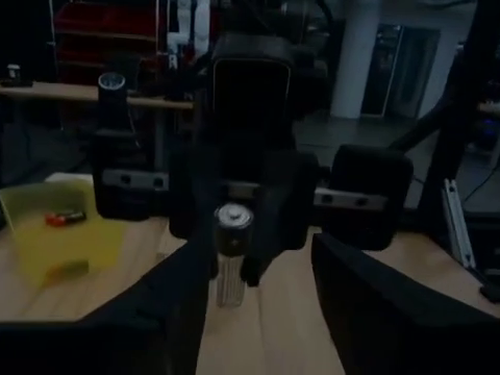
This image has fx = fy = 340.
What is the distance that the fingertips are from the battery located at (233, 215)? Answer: Around 0.020 m.
